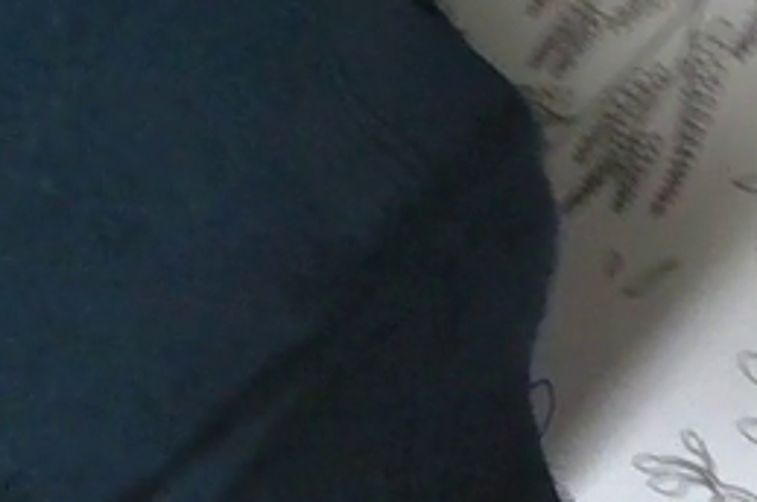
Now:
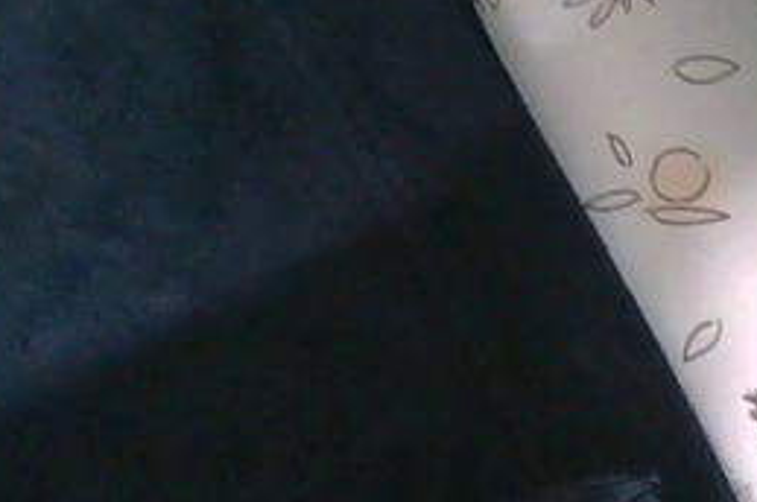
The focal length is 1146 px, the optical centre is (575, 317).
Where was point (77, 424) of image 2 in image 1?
out of view
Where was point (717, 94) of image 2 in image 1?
out of view
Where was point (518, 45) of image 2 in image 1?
out of view
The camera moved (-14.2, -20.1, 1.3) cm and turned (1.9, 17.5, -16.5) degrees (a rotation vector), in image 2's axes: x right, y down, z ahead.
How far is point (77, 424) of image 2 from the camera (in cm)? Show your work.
Match in image 1: out of view, so can't triangulate
Depth by eye ≈ 15.7 cm
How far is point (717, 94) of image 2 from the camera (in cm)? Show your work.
Match in image 1: out of view, so can't triangulate
Depth by eye ≈ 14.8 cm
